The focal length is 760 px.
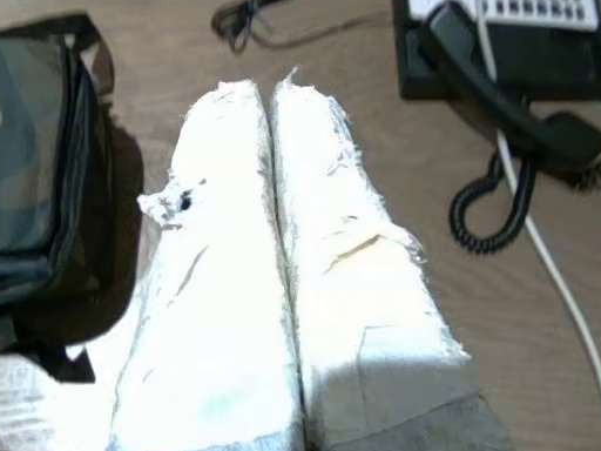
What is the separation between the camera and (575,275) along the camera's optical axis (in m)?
0.783

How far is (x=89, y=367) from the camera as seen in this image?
710 mm

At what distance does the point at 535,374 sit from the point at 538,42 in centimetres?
33.3

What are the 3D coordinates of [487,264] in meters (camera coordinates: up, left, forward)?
(-0.037, -0.180, 0.778)

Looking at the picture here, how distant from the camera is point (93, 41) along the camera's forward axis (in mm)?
788

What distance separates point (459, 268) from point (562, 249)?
105 millimetres

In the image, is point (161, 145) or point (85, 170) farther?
point (161, 145)

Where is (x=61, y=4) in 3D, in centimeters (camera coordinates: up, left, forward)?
(25.1, 27.2, 81.5)

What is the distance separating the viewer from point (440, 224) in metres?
0.784

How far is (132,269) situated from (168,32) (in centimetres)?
27.0

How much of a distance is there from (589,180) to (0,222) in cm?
57.0

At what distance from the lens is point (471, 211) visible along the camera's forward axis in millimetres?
789

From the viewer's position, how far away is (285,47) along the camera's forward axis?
82.6 centimetres

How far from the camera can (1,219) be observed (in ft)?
1.876

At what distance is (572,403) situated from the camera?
2.458 feet

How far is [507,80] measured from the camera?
30.99 inches

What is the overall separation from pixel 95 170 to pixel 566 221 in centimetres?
47.0

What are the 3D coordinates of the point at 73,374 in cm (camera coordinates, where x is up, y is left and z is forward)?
(-14.0, 21.5, 70.7)

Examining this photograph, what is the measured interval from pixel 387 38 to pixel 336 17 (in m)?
0.062
